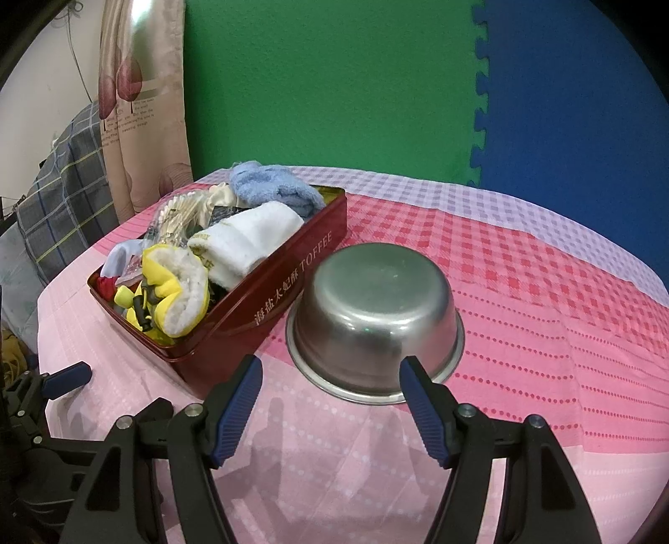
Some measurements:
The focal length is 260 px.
When you look at this photo, can you tell me which of the two, the spot at pixel (402, 379) or the spot at pixel (305, 147), is positioned farther away from the camera that took it? Tell me briefly. The spot at pixel (305, 147) is more distant.
Compute the depth of the upturned steel bowl seen at (376, 309) in camera coordinates. Tell me briefly. Approximately 13.6 centimetres.
How far are the spot at pixel (204, 315) and the spot at pixel (402, 379) from each other? Tell me briefly. 9.9 centimetres
Tell me how far it is between the upturned steel bowl seen at (376, 309) and the spot at pixel (471, 387). Tell me briefly. My estimate is 8.0 centimetres.
Tell me the distance from the viewpoint to the round table seen at (543, 293). Tell me briefly. Around 19.4 centimetres.
how far away is the spot at pixel (504, 297) from the camera in this shot
Tell me briefly. Estimated at 19.5 centimetres.
How far back from the lens is the spot at pixel (471, 387)? Tell me briefly. That's 13.5 centimetres.
